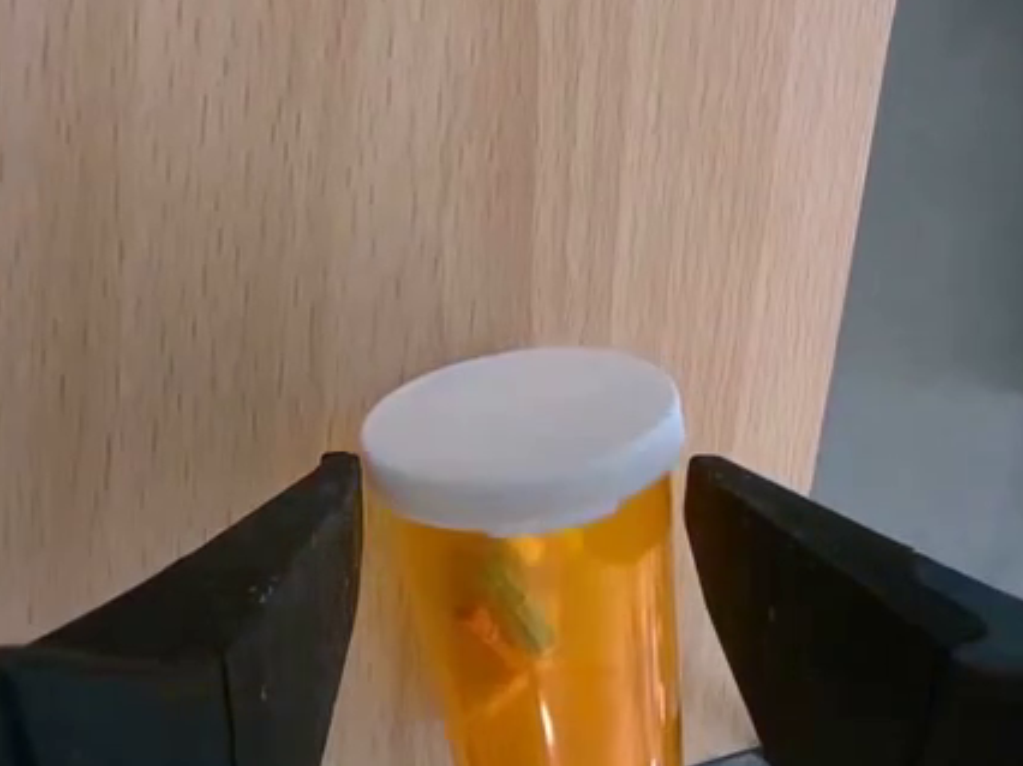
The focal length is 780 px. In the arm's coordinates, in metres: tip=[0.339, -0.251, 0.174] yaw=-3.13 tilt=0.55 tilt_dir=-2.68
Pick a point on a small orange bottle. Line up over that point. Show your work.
Small orange bottle: pixel (524, 443)
Where the gripper would land: (539, 481)
Offset right in the picture ≈ -0.002 m
Offset up in the picture ≈ 0.006 m
Picture right, in the arm's axes = (cos(yaw), sin(yaw)) = (cos(-3.13), sin(-3.13)) = (-1.000, -0.012)
Picture up, in the arm's axes = (-sin(yaw), cos(yaw)) = (0.012, -1.000)
Move = offset right · picture right + offset up · picture up = -0.002 · (-1.000, -0.012) + 0.006 · (0.012, -1.000) = (0.002, -0.006) m
Goal = tip + move = (0.339, -0.251) + (0.002, -0.006) = (0.341, -0.257) m
Distance to move = √(0.002² + (-0.006)²) = 0.006 m
Already lined up (within 0.02 m)? 0.006 < 0.02, so yes
